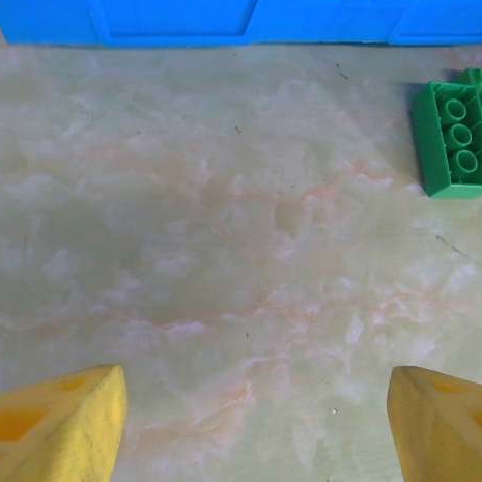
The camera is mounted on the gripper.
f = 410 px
In end-effector terms, how much left/right and up/down until the tool tip points at the green brick at (449, 125)?
(a) 10.9 centimetres left; 1.4 centimetres up
(b) 10.9 centimetres right; 1.4 centimetres up
b
Estimate how far from the lens the green brick at (449, 125) is.
(a) 13.4 centimetres
(b) 23.1 centimetres
(c) 4.5 centimetres
(d) 7.7 centimetres
b
